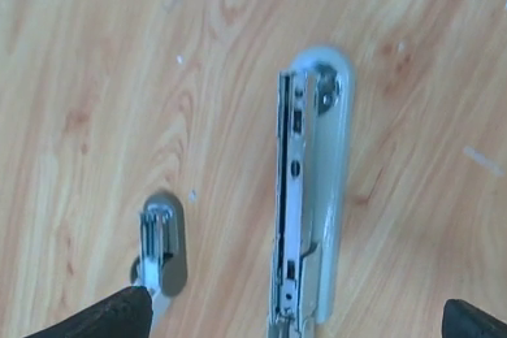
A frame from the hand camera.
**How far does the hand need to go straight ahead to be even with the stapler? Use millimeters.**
75 millimetres.

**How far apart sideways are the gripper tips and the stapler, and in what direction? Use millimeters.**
Right by 2 millimetres.

